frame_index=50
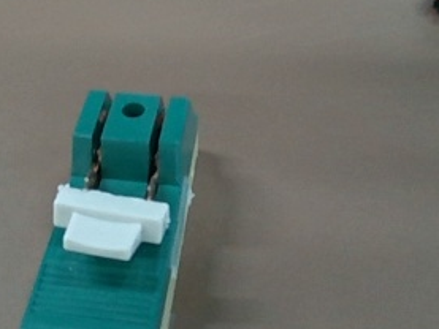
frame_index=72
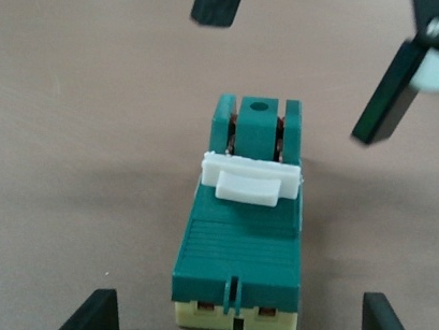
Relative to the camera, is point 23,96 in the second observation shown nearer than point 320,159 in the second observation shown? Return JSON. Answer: {"value": false}
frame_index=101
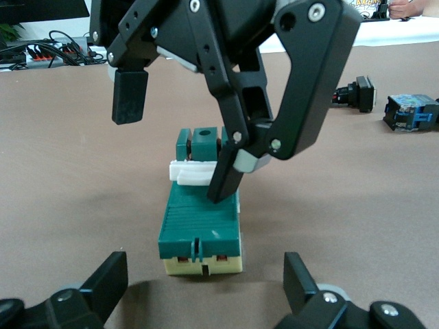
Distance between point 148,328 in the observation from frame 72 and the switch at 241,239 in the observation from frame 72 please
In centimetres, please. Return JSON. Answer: {"value_cm": 4.8}
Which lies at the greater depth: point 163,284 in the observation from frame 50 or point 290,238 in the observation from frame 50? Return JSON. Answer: {"value": "point 290,238 in the observation from frame 50"}
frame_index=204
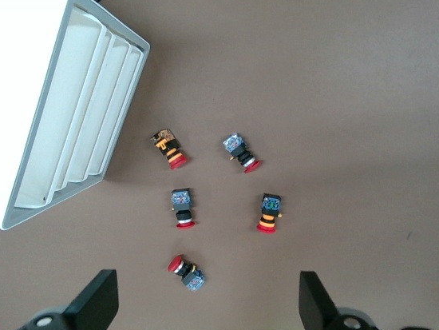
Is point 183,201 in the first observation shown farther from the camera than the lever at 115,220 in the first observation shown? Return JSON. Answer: {"value": true}
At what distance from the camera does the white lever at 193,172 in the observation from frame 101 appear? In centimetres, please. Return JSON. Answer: {"value_cm": 16.0}
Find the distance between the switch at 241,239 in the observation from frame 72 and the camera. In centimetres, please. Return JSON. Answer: {"value_cm": 14.9}
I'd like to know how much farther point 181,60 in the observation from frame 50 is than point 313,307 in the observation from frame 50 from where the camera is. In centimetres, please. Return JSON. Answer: {"value_cm": 10.7}
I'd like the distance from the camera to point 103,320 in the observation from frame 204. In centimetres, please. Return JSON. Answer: {"value_cm": 13.5}
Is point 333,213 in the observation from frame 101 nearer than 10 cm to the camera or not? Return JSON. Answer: {"value": false}
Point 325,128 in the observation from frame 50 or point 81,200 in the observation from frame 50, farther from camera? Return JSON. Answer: {"value": "point 325,128 in the observation from frame 50"}
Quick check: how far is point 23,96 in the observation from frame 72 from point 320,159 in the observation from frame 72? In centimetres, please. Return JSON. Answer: {"value_cm": 21.3}
